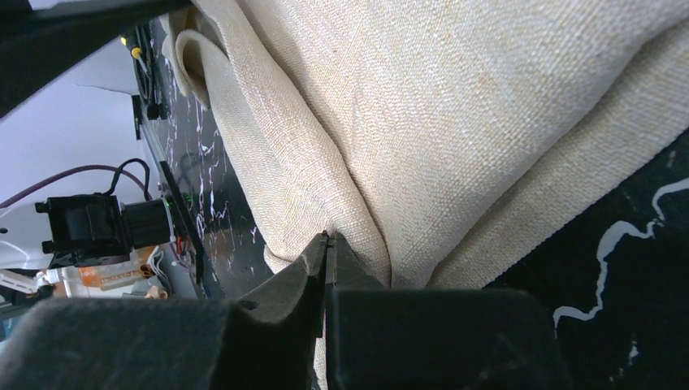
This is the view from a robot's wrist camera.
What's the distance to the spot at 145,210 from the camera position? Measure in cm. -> The camera is 46.4 centimeters from the spot at 145,210.
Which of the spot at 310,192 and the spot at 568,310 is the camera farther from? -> The spot at 310,192, by depth.
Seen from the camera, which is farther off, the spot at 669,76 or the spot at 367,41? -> the spot at 367,41
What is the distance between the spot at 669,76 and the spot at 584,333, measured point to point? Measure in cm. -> 5.7 centimeters
